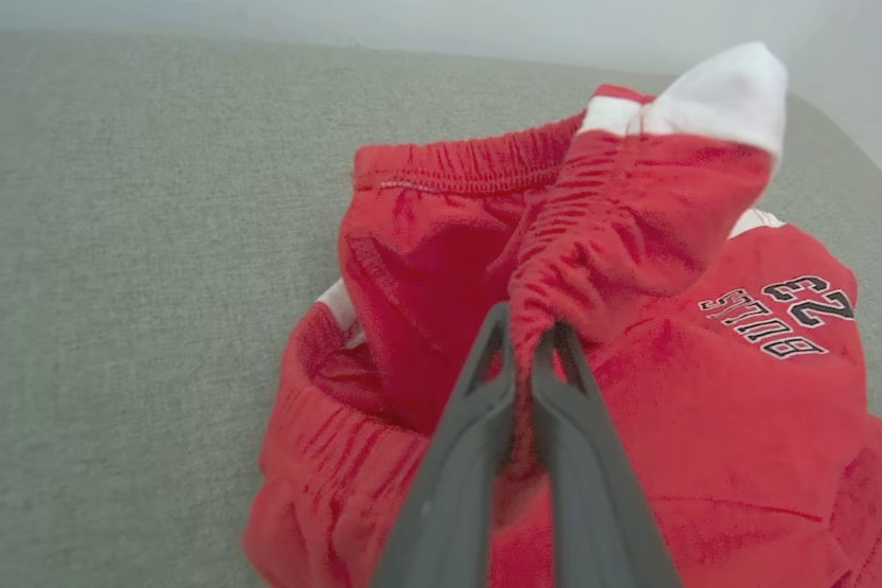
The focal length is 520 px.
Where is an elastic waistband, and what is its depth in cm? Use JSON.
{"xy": [502, 163], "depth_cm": 14.8}
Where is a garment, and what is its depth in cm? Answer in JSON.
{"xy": [742, 441], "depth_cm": 16.5}
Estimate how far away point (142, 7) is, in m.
0.350
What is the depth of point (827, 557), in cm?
16.3
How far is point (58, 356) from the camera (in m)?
0.141
